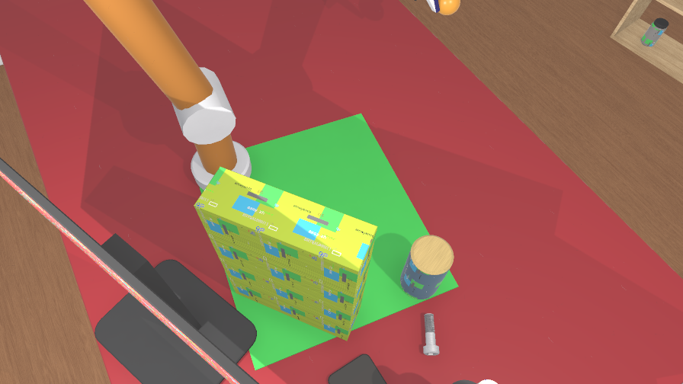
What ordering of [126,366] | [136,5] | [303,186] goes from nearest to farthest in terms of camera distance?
[136,5], [126,366], [303,186]

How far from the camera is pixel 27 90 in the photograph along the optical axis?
101.7 cm

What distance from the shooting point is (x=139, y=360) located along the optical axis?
72.2cm

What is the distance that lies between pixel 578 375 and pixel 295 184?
1.908 ft

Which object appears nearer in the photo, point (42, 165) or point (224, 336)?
point (224, 336)

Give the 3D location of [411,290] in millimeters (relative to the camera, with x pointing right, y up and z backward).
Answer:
(116, -164, -775)

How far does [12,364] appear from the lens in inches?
54.38

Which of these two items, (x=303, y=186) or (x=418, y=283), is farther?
(x=303, y=186)

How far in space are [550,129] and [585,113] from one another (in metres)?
0.192

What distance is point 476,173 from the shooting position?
940 millimetres

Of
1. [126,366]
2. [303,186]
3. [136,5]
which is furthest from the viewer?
[303,186]

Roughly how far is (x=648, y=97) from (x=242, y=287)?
2037 millimetres

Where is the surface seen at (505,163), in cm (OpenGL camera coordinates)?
(33.4, 5.8, -95.5)

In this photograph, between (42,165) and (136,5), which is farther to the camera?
(42,165)

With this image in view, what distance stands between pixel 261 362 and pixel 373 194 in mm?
364

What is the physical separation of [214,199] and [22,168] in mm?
1586

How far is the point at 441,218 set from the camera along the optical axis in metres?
0.884

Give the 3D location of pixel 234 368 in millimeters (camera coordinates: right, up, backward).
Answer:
(-75, -124, -329)

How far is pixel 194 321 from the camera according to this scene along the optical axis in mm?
718

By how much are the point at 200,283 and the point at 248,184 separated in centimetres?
31.5

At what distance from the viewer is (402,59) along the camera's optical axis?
110.4cm

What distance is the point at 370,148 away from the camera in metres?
0.961

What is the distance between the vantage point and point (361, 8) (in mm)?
1196
